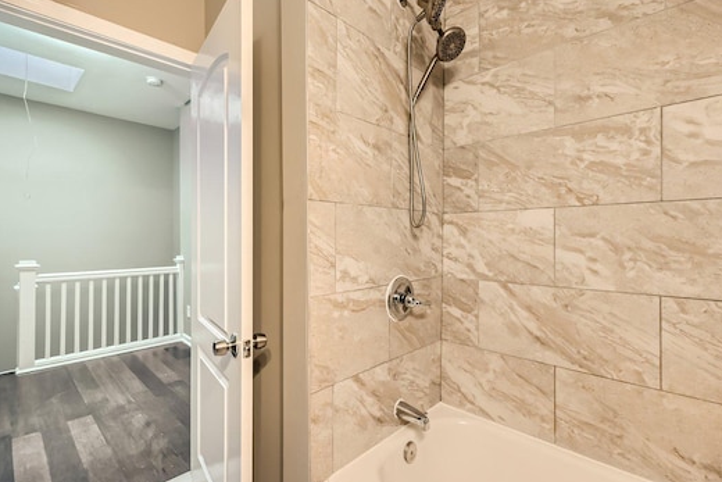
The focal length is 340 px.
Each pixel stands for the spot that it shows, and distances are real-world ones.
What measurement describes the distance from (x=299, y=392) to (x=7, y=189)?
13.4 feet

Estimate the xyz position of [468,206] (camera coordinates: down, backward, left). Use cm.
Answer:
(-16, -153, -49)

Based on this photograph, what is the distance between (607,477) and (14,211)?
16.2ft

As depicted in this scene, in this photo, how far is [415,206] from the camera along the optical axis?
146 cm

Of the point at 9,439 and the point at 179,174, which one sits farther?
the point at 179,174

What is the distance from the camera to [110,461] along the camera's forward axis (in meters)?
1.91

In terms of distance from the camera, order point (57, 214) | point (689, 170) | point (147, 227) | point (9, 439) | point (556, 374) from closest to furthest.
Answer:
point (689, 170) < point (556, 374) < point (9, 439) < point (57, 214) < point (147, 227)

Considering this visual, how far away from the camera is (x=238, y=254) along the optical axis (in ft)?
3.41

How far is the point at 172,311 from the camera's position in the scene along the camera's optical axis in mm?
3990

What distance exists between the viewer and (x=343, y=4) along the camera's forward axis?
1.12 meters

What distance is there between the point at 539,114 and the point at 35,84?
422cm

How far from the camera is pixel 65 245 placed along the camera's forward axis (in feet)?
11.9

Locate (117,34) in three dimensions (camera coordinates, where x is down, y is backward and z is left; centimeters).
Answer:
(-83, -130, 98)

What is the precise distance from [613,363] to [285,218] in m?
1.24

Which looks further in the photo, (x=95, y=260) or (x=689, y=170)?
(x=95, y=260)

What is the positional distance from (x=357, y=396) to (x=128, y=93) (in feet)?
12.1

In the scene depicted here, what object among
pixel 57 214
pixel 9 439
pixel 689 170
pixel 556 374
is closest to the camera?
pixel 689 170

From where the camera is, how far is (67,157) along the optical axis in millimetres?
3622

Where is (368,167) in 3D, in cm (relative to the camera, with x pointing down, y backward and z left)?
(-27, -123, -3)

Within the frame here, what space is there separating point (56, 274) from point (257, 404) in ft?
11.0

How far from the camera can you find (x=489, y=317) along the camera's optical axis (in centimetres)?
149

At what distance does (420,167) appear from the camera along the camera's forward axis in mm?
1431
